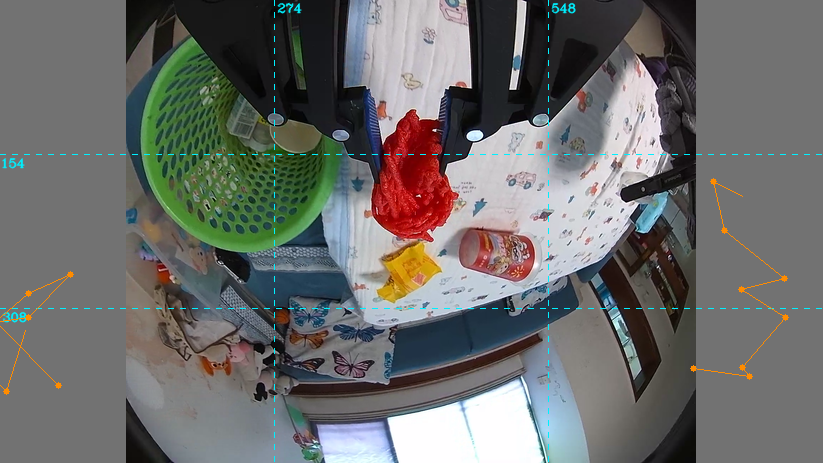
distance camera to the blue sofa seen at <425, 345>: 113.1 cm
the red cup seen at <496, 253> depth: 28.4 cm
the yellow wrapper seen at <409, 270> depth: 32.2 cm
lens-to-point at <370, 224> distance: 26.3 cm
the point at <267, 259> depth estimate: 67.0 cm
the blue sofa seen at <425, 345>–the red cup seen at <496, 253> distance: 104.4 cm
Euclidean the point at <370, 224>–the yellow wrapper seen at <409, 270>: 9.9 cm
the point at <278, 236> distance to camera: 22.9 cm
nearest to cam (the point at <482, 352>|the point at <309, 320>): the point at <309, 320>
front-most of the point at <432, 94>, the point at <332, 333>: the point at <432, 94>
